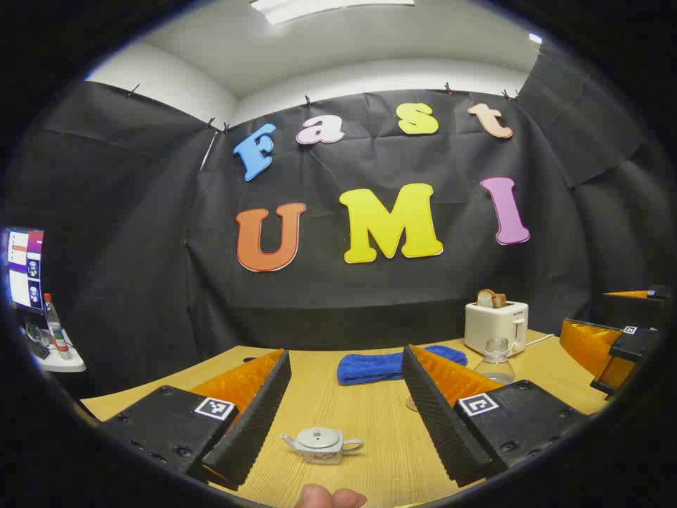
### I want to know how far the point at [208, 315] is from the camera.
0.797 metres

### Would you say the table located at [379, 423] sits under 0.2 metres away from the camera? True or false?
false

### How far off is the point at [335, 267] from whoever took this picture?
0.727 metres

